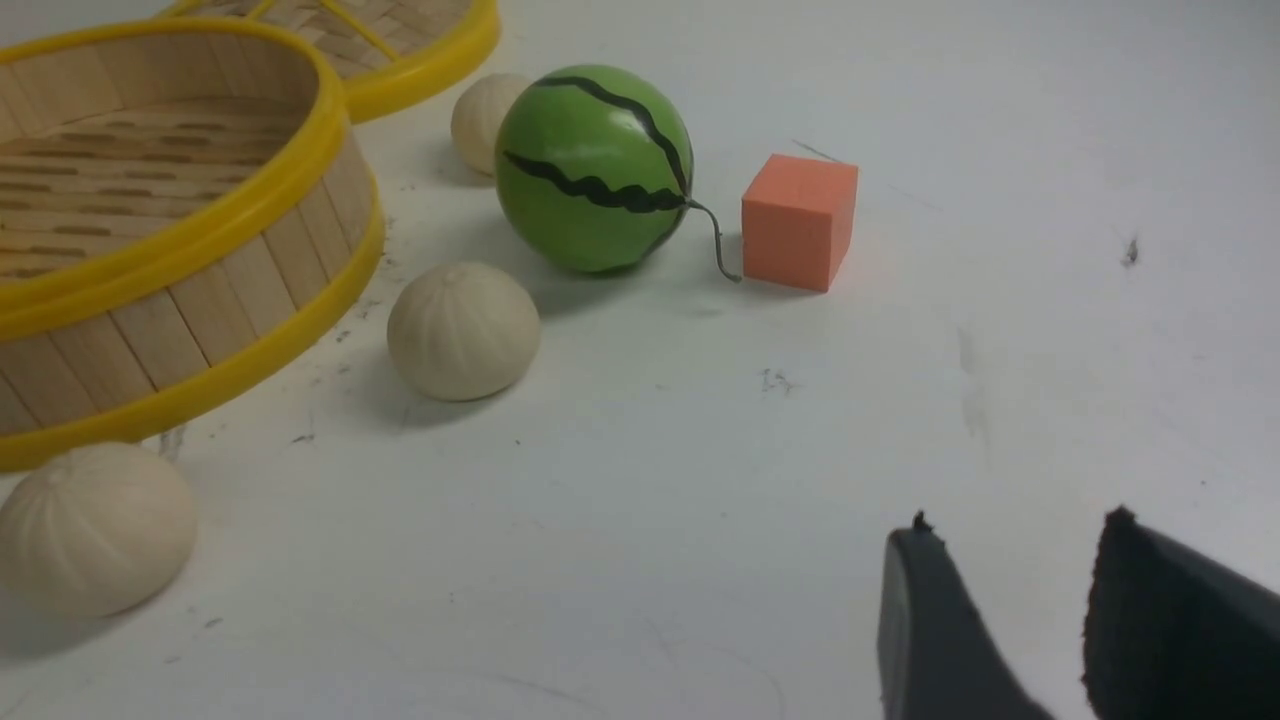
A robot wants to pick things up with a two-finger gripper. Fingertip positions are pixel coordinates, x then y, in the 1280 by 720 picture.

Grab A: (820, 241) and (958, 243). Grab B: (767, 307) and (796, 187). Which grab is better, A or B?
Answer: B

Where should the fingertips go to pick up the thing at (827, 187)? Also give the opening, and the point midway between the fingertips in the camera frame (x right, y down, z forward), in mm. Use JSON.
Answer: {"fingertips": [[730, 231], [873, 258]], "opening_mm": 58, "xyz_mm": [54, -51, 351]}

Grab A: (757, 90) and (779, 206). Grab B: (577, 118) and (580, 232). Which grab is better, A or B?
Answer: B

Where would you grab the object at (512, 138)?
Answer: [[480, 200], [703, 136]]

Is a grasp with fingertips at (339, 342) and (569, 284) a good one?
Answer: No

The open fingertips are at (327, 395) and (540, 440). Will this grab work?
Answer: No

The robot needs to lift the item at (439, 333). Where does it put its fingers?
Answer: [[377, 381], [561, 332]]

